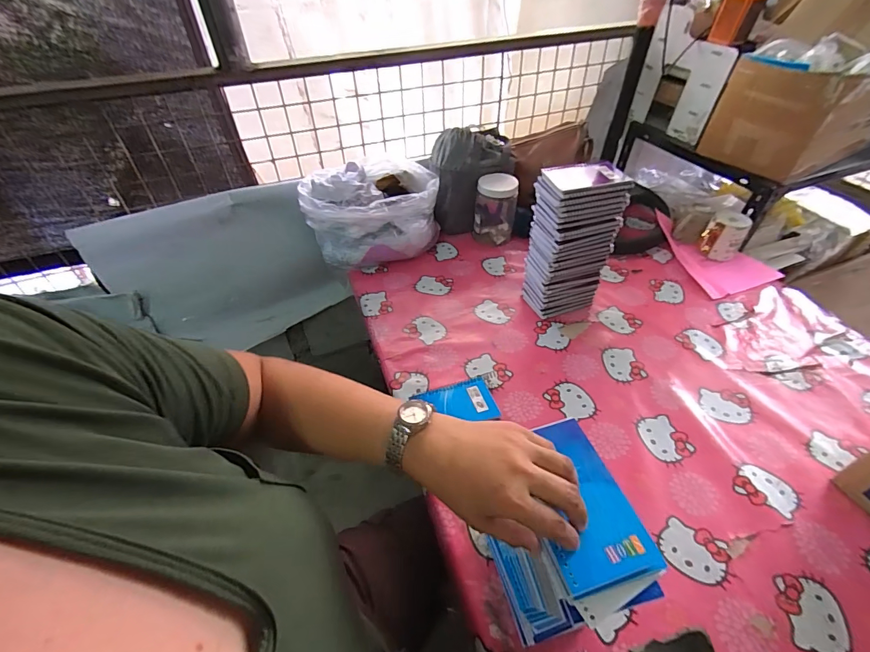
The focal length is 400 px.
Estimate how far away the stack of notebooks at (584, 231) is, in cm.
79.4
